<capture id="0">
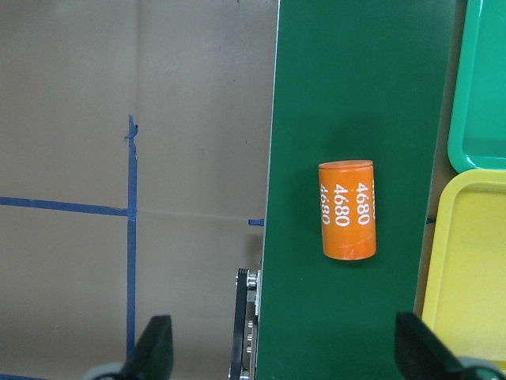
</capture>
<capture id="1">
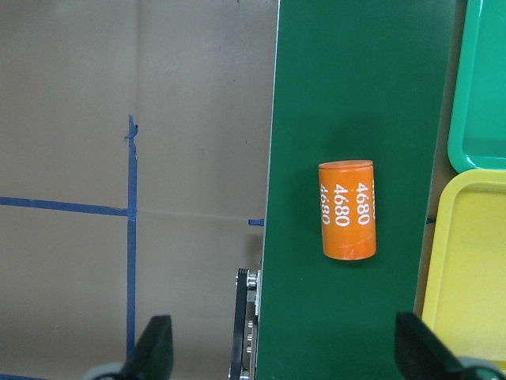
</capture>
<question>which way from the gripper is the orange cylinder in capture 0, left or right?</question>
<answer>right</answer>
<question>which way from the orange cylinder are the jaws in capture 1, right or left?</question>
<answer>left</answer>
